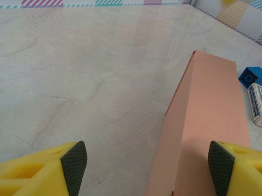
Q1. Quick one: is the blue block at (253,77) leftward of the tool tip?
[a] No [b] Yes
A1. a

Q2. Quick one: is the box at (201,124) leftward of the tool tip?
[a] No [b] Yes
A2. a

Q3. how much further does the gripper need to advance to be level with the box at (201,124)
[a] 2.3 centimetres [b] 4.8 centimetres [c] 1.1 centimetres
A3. a

